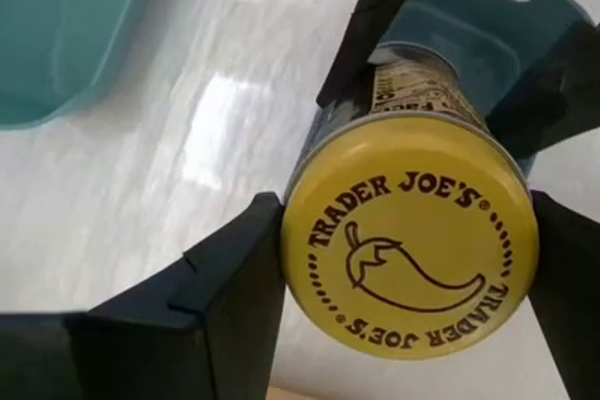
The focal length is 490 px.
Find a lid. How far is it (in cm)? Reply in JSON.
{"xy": [409, 233], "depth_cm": 8.7}
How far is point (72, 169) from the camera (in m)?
0.331
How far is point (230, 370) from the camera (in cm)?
6.8
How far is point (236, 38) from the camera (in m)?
0.345
